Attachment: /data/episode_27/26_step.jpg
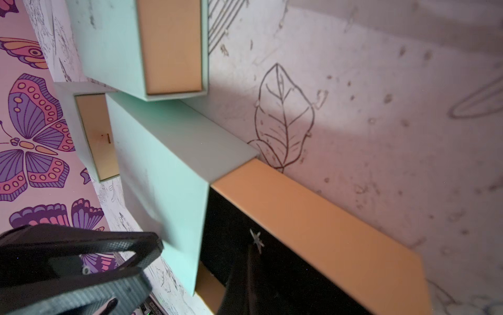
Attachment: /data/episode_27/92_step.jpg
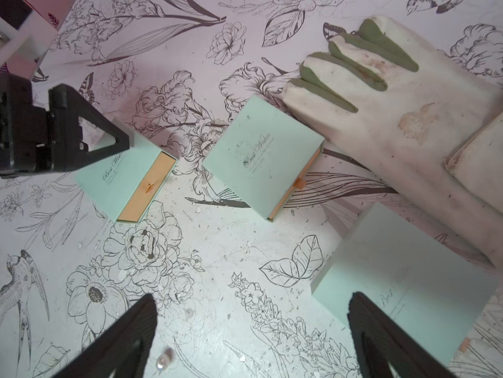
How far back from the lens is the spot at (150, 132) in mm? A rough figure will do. Close to 297 millimeters.
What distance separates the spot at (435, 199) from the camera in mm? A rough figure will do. Around 188 millimeters.
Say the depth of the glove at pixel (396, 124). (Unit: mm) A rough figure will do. Depth: 210 millimeters.
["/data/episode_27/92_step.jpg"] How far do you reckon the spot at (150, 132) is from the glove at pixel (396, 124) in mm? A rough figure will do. Best guess: 299 millimeters.
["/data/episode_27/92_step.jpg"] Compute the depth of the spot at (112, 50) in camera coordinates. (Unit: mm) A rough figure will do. Roughly 352 millimeters.
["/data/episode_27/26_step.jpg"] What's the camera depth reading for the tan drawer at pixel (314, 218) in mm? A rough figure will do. It's 64 millimeters away.
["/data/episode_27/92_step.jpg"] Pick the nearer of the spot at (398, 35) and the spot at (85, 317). The spot at (398, 35) is in front.
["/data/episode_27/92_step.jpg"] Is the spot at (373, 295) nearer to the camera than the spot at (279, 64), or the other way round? The spot at (373, 295), I think.
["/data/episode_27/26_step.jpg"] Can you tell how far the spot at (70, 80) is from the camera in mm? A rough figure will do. Depth: 300 millimeters.
